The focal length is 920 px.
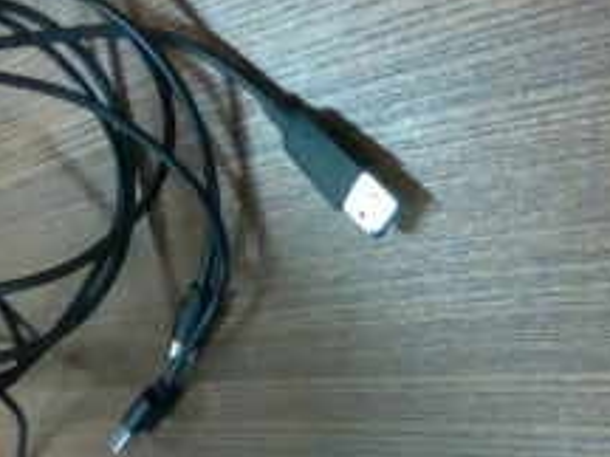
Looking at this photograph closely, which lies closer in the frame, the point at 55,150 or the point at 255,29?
the point at 255,29

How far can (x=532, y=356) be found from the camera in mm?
215

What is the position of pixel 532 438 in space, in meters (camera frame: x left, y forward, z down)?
(-0.055, 0.218, 0.051)

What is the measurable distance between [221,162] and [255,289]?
38 mm

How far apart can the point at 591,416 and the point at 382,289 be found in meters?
0.062

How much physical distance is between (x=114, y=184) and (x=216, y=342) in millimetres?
63

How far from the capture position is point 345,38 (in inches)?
9.28

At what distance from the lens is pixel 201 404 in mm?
289

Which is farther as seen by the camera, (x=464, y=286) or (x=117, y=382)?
(x=117, y=382)

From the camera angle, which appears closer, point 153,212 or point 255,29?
point 255,29

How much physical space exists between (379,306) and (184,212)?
0.074 meters

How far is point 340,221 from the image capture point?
0.245 metres

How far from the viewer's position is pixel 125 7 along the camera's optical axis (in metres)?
0.283

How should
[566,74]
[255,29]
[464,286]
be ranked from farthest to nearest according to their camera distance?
[255,29] → [464,286] → [566,74]

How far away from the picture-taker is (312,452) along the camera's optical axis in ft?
0.862

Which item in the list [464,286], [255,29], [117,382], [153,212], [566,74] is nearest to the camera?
[566,74]

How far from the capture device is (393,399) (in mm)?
242

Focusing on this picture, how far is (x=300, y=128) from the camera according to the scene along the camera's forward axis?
0.790ft

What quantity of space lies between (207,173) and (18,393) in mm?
146

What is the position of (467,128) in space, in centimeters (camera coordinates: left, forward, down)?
(-3.8, 21.8, -2.3)

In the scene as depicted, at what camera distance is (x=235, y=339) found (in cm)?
27.5

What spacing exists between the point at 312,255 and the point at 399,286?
2.9cm

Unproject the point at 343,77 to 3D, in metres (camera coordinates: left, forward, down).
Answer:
(-0.010, 0.238, -0.038)
